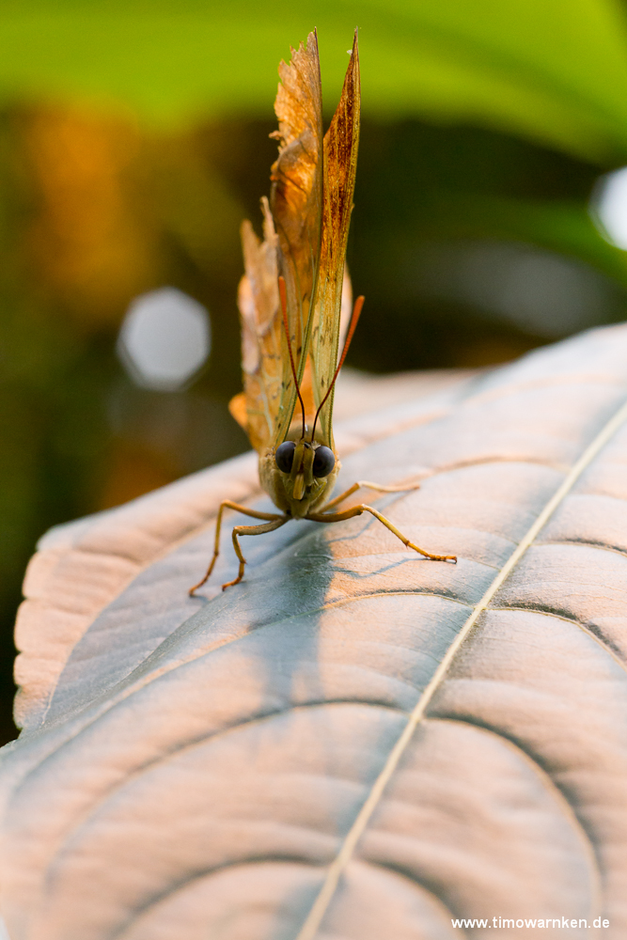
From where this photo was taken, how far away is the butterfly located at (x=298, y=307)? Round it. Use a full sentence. The camera is separated from the butterfly located at (x=298, y=307) by 3 inches.
